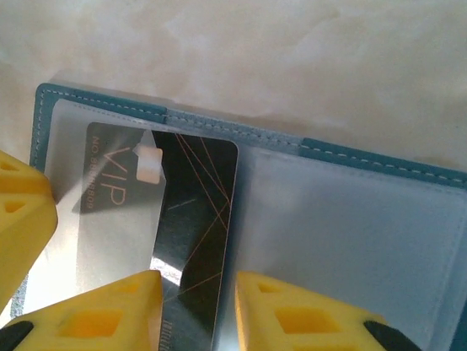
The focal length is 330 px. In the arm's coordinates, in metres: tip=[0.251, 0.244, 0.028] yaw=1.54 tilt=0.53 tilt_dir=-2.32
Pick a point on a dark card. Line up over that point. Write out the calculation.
Dark card: pixel (197, 201)
Where the gripper would land: (210, 275)
Error right in the picture ~ -0.004 m
Error up in the picture ~ 0.023 m
Picture right, in the arm's axes = (cos(yaw), sin(yaw)) = (cos(1.54), sin(1.54)) = (0.031, 1.000)
Picture up, in the arm's axes = (-sin(yaw), cos(yaw)) = (-1.000, 0.031)
Move = error right * picture right + error up * picture up = -0.004 * (0.031, 1.000) + 0.023 * (-1.000, 0.031) = (-0.023, -0.003) m
New position = tip + move = (0.251, 0.244) + (-0.023, -0.003) = (0.228, 0.241) m
Length of the move = sqrt((-0.023)**2 + (-0.003)**2) = 0.023 m
Lined up already (within 0.02 m)? 0.023 >= 0.02, so no
